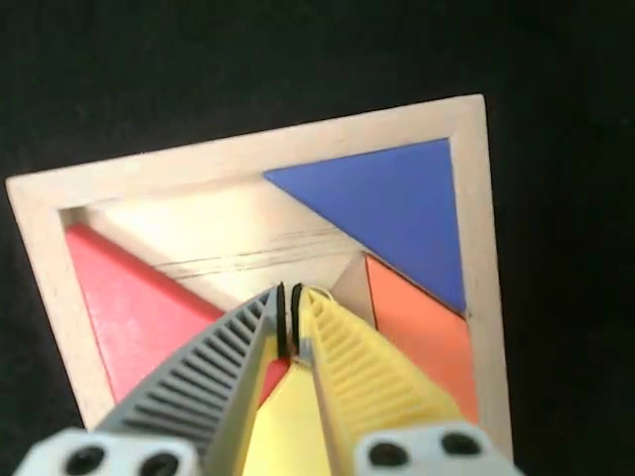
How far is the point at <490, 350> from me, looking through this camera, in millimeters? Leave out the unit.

133

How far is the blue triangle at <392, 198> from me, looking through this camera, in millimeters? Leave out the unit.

121

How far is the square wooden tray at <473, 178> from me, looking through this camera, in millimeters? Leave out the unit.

121

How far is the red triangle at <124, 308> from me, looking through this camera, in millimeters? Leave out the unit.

123

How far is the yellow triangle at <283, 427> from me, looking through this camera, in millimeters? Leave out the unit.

133

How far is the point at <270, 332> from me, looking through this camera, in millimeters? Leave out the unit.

112

